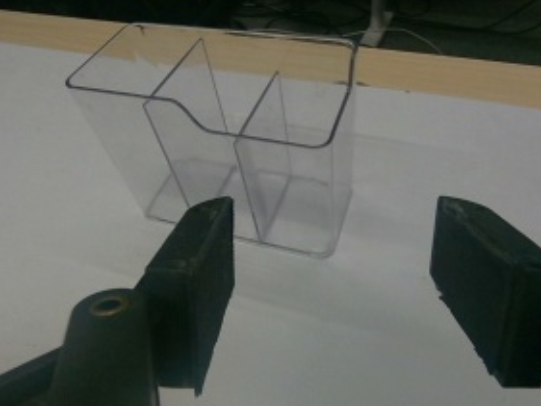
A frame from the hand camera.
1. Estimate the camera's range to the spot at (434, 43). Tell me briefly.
The spot at (434, 43) sits about 145.9 cm away.
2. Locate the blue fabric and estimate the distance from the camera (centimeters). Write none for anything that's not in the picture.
none
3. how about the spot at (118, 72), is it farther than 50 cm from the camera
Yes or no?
No
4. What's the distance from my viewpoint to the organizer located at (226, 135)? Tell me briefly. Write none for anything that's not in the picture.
I'd estimate 18.0 cm.
